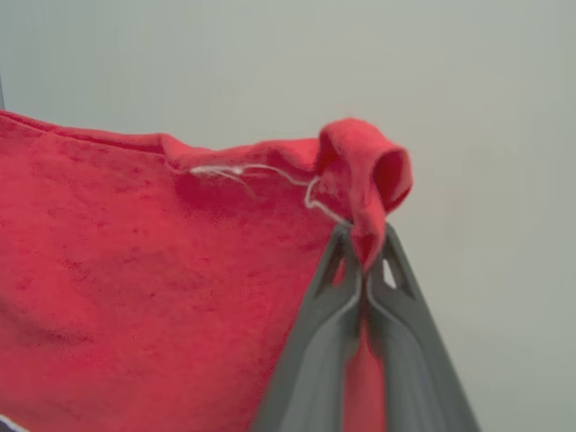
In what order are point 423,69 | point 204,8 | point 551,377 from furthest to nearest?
point 204,8 > point 551,377 > point 423,69

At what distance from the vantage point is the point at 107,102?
567mm

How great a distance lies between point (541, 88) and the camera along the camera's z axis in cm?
30.6

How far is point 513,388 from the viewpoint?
0.410m

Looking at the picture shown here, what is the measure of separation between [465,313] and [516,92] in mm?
214

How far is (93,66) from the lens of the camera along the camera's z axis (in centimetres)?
56.0

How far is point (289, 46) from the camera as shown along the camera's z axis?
0.410 meters

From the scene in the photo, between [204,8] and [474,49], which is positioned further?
[204,8]

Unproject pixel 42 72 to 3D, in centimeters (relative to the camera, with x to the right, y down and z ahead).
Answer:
(-33.1, -19.6, 61.8)

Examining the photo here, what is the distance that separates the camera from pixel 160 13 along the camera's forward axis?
1.559 feet

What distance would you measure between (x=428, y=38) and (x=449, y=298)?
0.243 m

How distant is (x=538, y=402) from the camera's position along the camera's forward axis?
1.318 ft

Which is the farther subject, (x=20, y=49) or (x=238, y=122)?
(x=20, y=49)

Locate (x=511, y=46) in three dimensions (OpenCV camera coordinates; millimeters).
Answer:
(173, -132, 308)

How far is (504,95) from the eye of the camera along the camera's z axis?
1.051 ft

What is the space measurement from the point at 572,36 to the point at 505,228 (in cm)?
16.2
